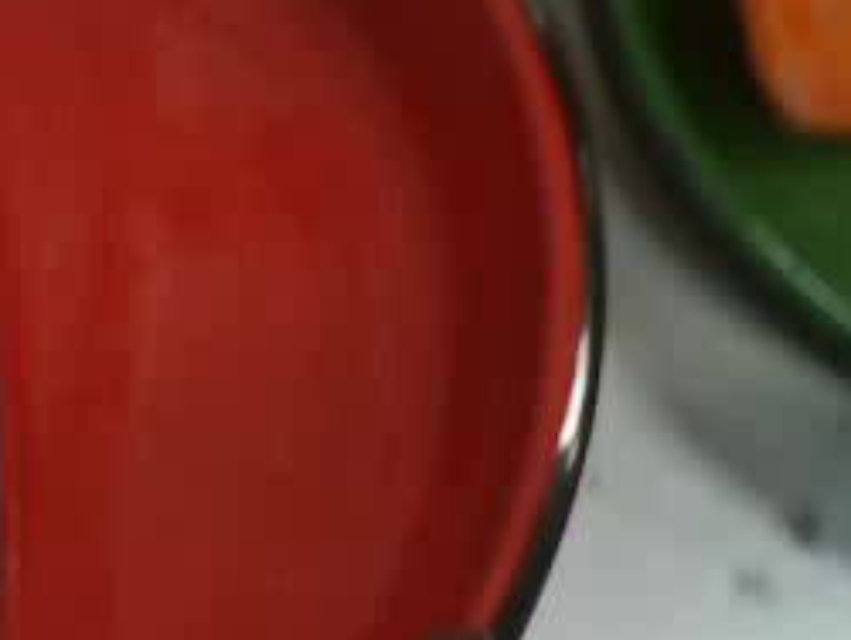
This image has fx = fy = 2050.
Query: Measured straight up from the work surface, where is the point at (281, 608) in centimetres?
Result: about 0 centimeters
